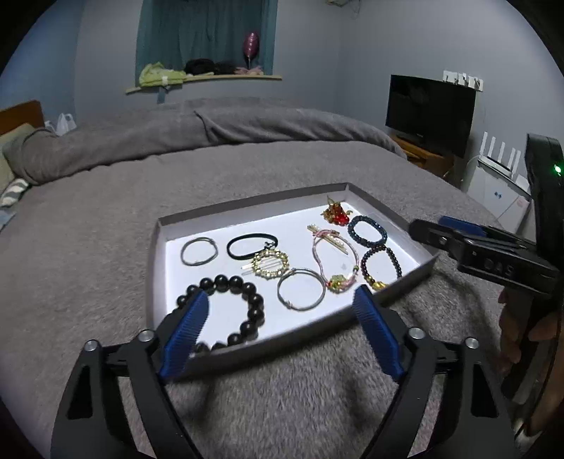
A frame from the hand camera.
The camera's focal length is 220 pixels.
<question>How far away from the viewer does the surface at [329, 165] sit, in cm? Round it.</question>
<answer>Around 51 centimeters</answer>
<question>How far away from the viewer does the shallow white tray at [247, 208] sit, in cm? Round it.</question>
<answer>Around 29 centimeters</answer>
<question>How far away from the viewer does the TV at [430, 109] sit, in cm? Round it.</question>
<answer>Around 98 centimeters</answer>
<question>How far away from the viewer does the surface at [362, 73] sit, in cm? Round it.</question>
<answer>Around 166 centimeters</answer>
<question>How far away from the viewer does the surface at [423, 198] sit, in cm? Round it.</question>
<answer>Around 39 centimeters</answer>
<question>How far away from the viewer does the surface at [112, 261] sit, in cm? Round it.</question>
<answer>Around 22 centimeters</answer>
